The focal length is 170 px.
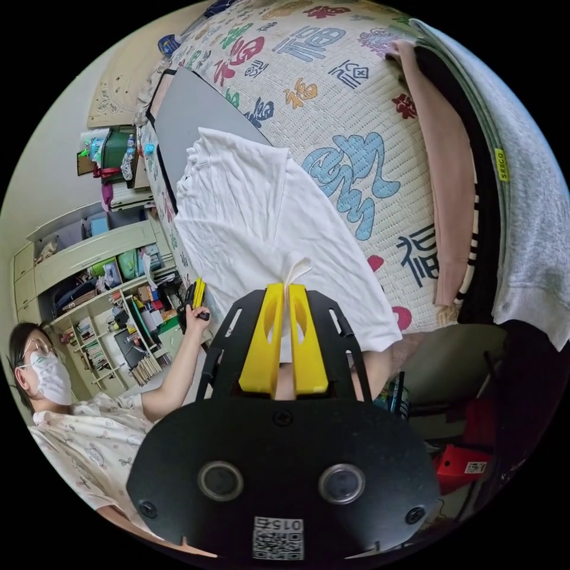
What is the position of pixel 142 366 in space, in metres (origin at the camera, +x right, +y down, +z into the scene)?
(-2.170, 1.115, 1.844)

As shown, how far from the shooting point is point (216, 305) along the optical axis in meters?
0.71

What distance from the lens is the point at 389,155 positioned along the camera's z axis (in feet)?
0.62

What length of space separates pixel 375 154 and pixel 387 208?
0.10 metres

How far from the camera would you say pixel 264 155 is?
279 mm

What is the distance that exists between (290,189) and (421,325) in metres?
0.38

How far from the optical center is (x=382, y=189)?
0.22 meters

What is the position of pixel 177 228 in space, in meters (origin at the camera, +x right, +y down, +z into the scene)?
(-0.525, -0.305, 0.681)

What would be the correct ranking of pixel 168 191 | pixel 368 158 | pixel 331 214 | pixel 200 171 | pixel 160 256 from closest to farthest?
1. pixel 368 158
2. pixel 331 214
3. pixel 200 171
4. pixel 168 191
5. pixel 160 256

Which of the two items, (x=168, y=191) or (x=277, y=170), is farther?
(x=168, y=191)

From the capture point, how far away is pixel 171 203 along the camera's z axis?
684mm

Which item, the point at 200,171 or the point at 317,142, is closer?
the point at 317,142

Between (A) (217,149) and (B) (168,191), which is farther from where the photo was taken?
(B) (168,191)

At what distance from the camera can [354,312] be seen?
12.69 inches

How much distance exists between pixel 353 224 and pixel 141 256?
3172mm

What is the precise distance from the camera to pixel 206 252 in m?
0.58

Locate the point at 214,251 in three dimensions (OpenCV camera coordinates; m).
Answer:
(-0.247, -0.141, 0.541)

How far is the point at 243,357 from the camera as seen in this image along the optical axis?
0.07 m

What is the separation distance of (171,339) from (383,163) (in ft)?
9.83

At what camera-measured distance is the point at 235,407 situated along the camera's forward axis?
0.05m

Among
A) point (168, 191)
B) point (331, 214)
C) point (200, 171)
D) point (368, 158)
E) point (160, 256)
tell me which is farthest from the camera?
point (160, 256)

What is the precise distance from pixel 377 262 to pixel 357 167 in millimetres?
176

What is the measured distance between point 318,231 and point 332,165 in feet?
0.43
